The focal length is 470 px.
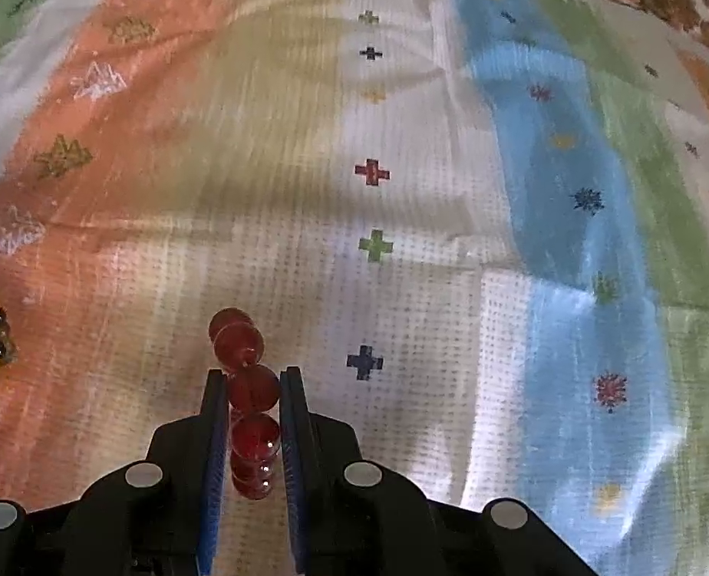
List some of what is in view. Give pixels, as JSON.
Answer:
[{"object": "red bead bracelet", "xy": [251, 386]}]

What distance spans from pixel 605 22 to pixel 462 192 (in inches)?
15.34

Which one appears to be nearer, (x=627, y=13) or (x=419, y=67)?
(x=419, y=67)

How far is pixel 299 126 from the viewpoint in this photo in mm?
269

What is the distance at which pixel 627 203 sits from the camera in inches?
11.45

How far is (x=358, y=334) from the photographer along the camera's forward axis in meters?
0.219

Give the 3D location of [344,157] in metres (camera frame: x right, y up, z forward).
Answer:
(-0.004, 0.074, 0.264)

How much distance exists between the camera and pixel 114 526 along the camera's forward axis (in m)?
0.060

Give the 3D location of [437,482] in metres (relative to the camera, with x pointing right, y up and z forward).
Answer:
(0.039, -0.084, 0.193)

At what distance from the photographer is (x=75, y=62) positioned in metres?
0.274

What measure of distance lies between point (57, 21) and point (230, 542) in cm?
40.7

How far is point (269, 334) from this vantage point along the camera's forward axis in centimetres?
21.3

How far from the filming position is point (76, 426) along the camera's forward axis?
0.587 feet

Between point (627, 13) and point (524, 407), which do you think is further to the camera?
point (627, 13)

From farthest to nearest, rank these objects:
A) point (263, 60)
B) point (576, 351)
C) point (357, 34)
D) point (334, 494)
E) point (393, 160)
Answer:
point (357, 34)
point (263, 60)
point (393, 160)
point (576, 351)
point (334, 494)

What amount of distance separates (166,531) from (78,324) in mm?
172

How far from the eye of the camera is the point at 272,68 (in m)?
0.293

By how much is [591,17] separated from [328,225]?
18.02 inches
